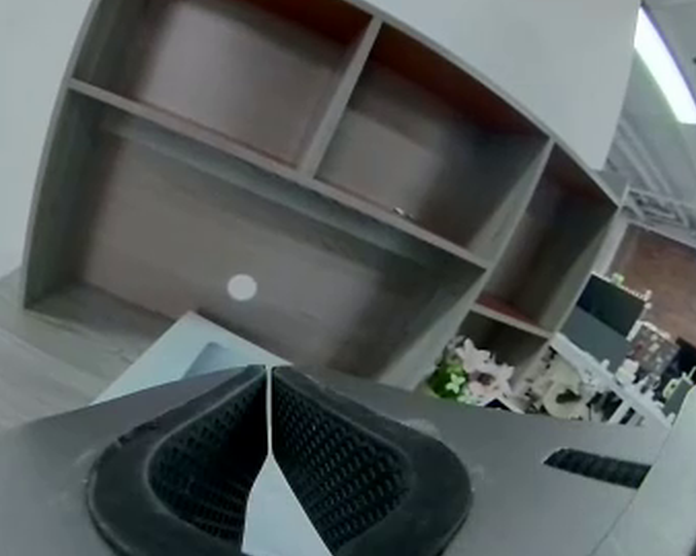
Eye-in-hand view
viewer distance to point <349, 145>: 462 mm
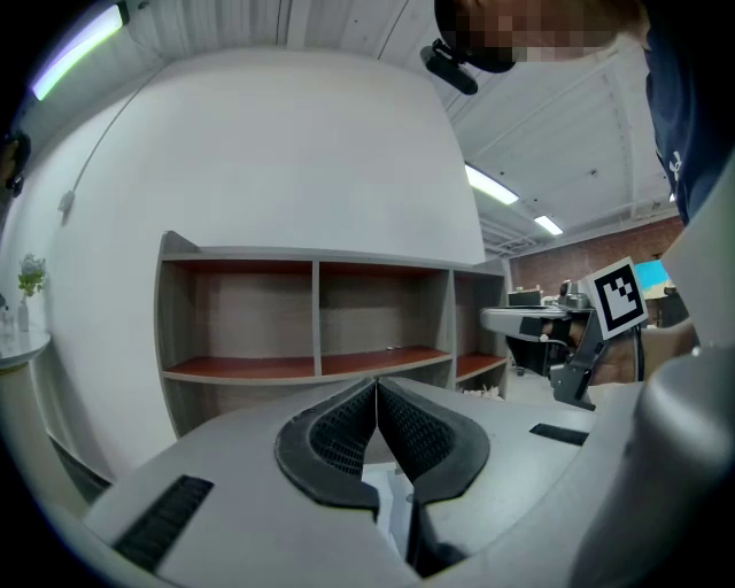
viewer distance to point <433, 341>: 449 mm
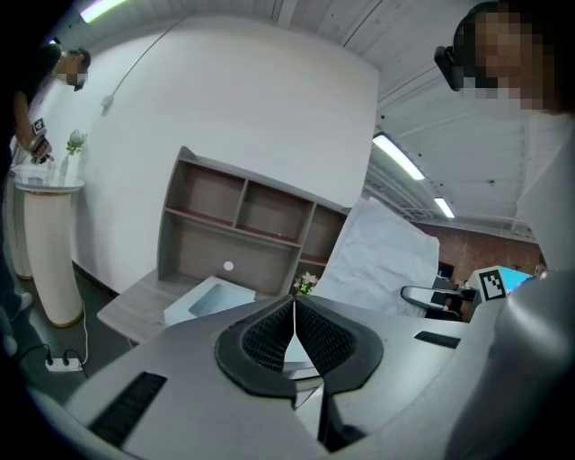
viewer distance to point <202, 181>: 570 mm
